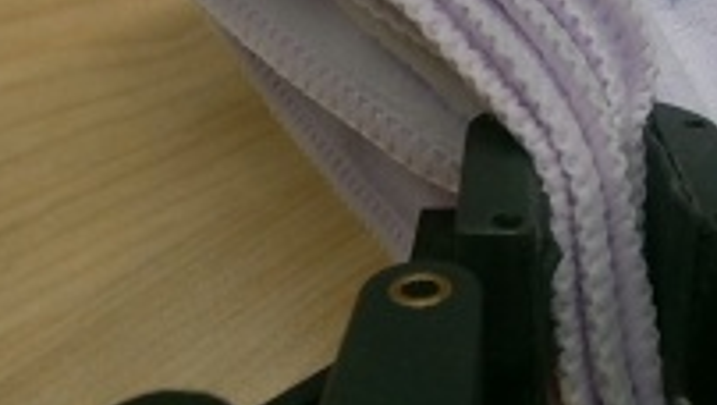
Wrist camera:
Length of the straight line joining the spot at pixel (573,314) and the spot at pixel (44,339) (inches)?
4.0 in

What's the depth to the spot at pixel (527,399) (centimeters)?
8.0 cm

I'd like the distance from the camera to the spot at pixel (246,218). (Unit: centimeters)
16.6 cm

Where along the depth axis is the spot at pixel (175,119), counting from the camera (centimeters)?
17.7 cm

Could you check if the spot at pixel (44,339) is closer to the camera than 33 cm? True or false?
True

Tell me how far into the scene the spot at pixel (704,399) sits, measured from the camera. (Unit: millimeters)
79 mm

